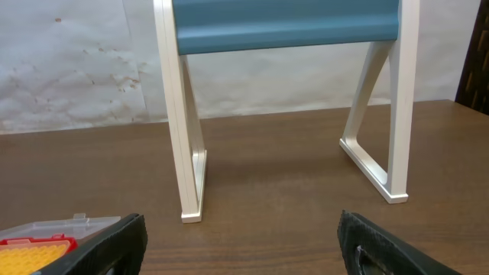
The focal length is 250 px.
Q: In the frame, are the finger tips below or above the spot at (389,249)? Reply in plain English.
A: The finger tips appear above the spot at (389,249) in the frame.
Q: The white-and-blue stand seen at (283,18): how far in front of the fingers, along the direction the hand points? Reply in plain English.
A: I'd say 25 cm.
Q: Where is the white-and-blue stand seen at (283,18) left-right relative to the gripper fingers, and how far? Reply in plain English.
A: It comes to 4 cm right.
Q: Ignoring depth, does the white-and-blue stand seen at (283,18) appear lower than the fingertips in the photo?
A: No.
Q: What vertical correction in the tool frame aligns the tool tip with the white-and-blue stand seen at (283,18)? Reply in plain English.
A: 6 cm up.
